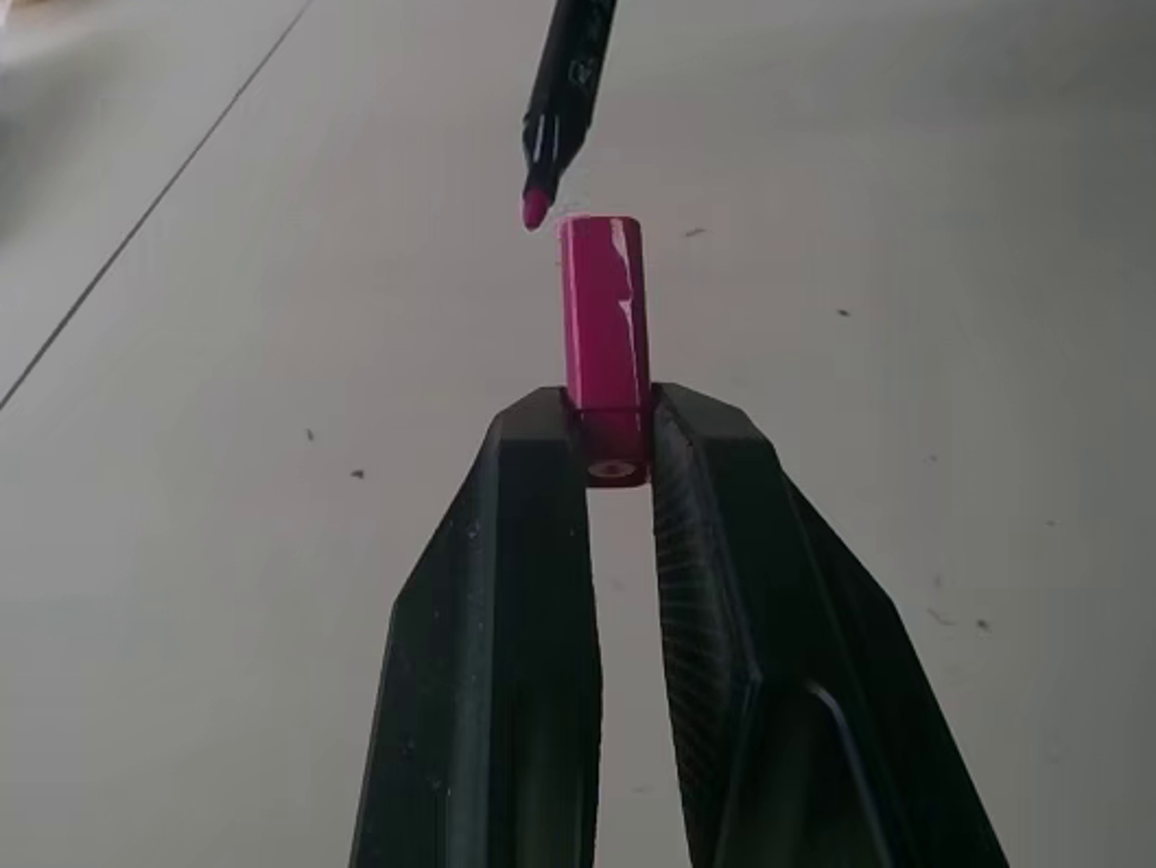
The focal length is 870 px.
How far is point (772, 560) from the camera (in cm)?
6.6
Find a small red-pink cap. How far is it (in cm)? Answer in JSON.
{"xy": [606, 326], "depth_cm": 9.8}
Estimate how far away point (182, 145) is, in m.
0.326
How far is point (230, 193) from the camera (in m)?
0.293
